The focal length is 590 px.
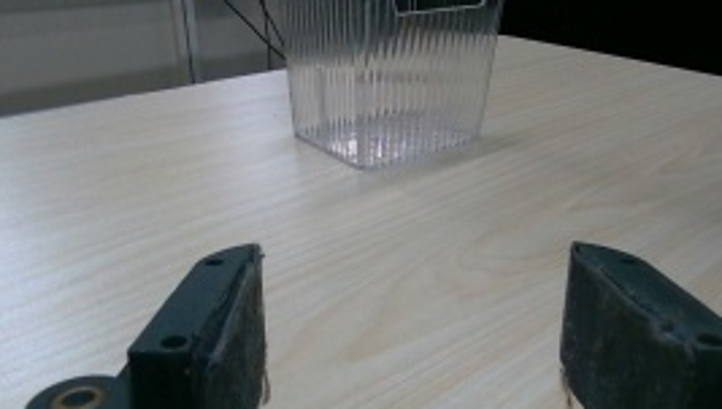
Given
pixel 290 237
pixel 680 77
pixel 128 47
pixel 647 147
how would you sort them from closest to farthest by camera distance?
pixel 290 237, pixel 647 147, pixel 680 77, pixel 128 47

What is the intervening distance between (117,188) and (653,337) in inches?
11.48

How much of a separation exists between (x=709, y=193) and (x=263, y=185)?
244 mm

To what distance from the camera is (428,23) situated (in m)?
0.315

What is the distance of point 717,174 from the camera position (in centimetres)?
34.1

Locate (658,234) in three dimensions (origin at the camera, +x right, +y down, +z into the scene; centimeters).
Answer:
(14.2, 1.4, 27.6)

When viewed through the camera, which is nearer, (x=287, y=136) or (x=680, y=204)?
(x=680, y=204)

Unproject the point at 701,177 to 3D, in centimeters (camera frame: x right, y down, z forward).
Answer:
(19.8, -1.6, 33.8)

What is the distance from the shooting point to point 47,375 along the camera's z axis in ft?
0.600

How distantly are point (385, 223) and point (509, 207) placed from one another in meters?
0.067

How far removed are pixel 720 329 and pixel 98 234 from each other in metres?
0.255

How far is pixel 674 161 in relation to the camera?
1.182 feet

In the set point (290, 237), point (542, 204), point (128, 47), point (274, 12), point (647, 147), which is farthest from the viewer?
point (274, 12)

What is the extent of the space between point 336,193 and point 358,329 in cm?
11.4

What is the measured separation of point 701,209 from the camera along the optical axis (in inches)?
11.82

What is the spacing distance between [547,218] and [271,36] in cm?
153.3

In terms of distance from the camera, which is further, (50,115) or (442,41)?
(50,115)

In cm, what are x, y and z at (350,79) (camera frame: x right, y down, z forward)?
(-0.6, -6.6, 31.6)

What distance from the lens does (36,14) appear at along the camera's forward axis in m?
1.361

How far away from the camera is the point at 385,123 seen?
0.327m

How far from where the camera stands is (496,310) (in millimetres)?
220

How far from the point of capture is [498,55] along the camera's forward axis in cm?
61.3

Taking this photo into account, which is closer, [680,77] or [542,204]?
[542,204]
